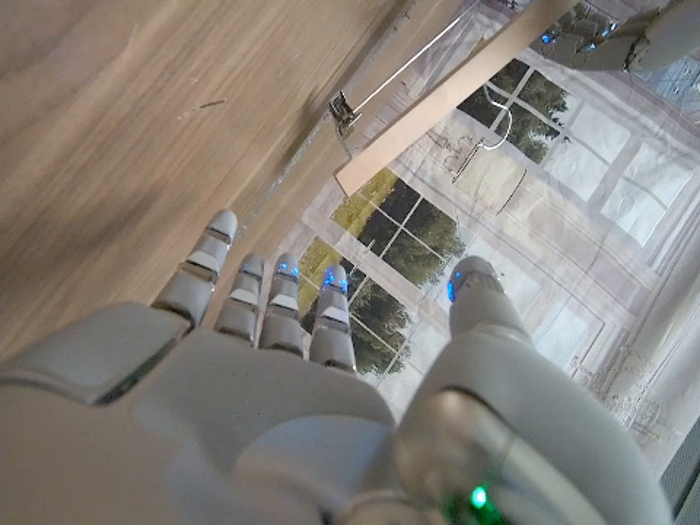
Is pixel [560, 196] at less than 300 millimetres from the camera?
no
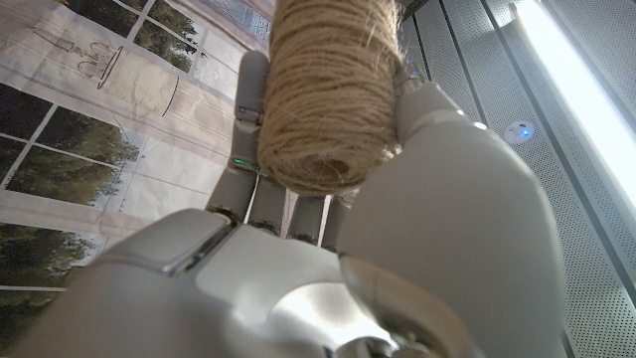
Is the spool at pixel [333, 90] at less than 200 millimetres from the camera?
yes
